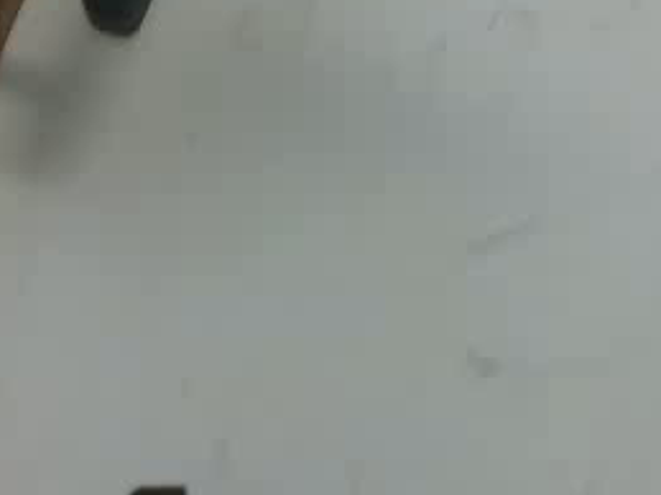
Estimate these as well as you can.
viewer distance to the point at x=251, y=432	17.6 inches.
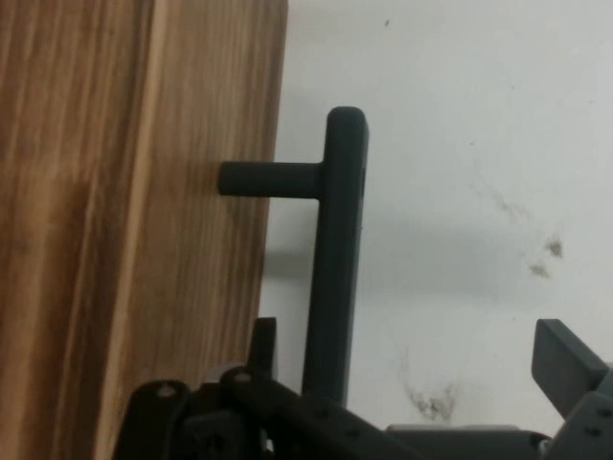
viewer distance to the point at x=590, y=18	10.5 inches.
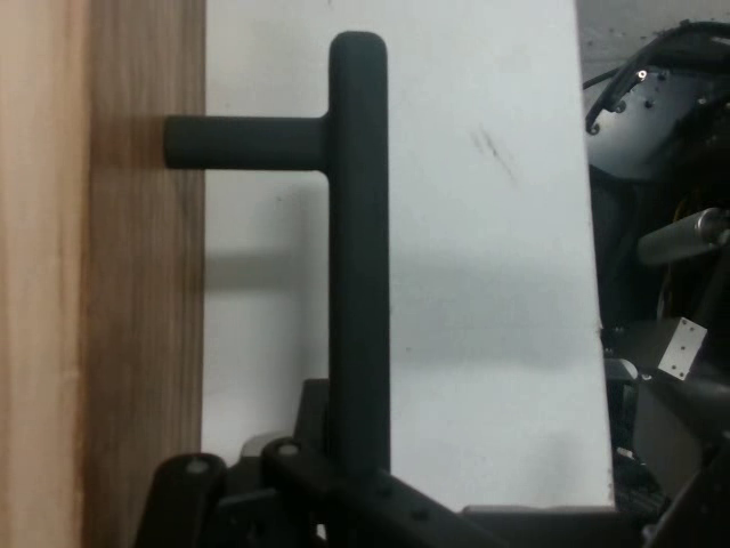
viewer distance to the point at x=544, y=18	10.0 inches.
